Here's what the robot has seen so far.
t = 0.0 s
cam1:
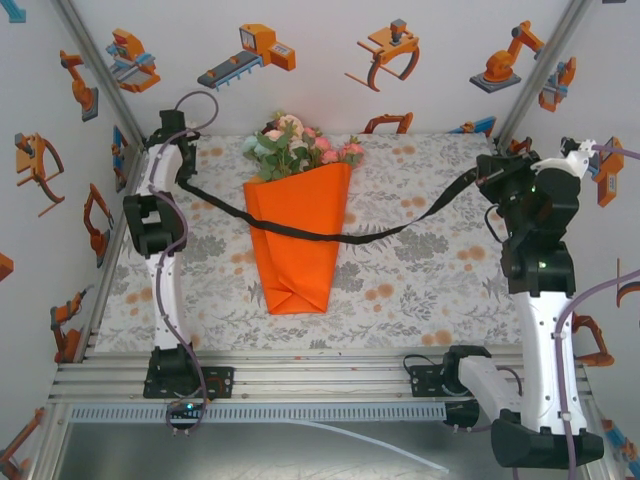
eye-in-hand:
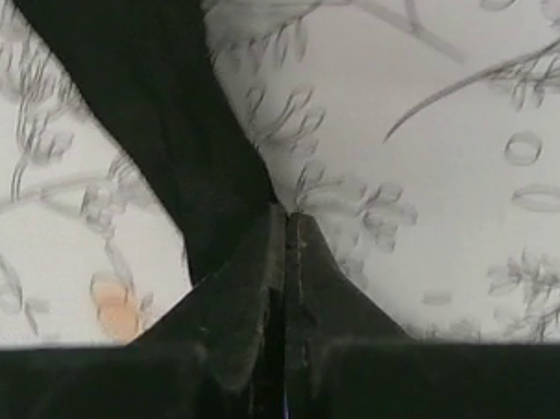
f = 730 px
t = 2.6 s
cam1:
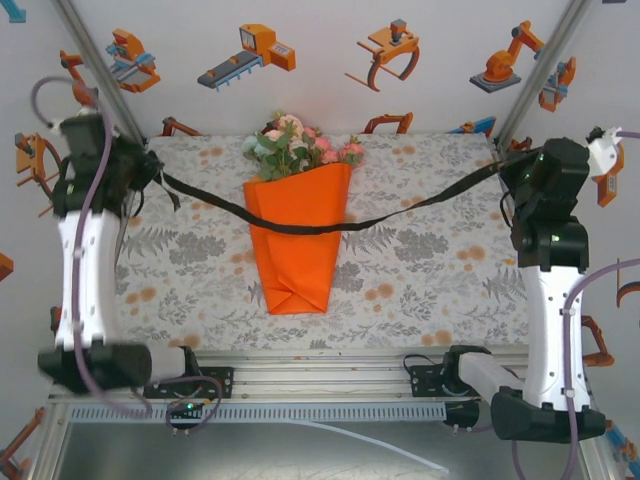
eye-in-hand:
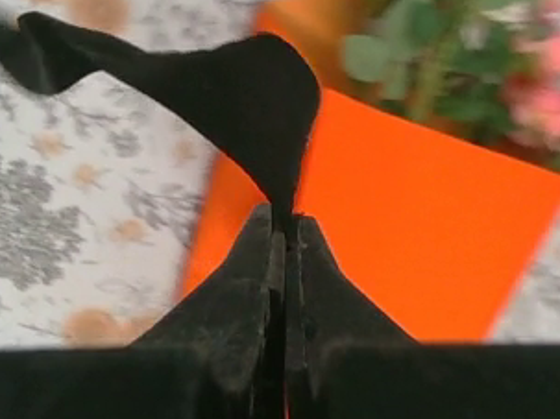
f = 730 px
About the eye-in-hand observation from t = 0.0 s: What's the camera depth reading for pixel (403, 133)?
14.5 centimeters
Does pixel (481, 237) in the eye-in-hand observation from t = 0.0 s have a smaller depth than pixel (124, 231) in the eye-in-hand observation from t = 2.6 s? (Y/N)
Y
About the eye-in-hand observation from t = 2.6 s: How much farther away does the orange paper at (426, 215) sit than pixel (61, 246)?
7.6 centimeters
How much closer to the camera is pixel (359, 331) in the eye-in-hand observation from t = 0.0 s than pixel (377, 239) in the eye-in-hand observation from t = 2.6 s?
42.2 centimeters
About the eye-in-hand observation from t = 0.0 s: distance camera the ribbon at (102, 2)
14.5 centimeters
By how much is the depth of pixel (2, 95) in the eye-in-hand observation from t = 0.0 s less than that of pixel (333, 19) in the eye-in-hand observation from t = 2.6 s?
37.6 centimeters
